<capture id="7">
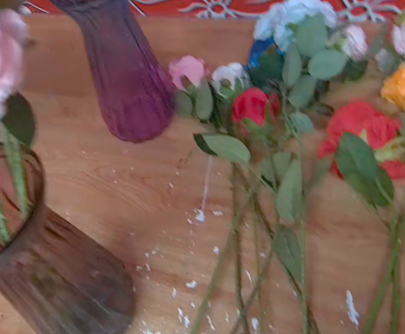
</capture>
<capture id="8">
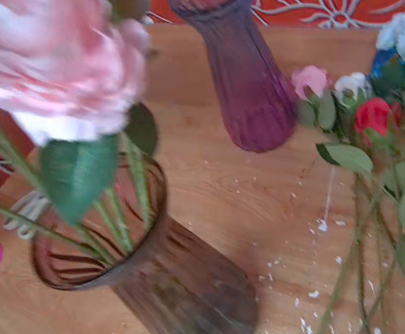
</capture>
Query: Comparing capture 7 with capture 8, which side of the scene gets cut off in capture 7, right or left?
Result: Left.
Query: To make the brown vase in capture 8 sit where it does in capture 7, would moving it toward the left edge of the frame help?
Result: Yes.
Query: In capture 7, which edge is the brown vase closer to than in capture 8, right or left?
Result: Left.
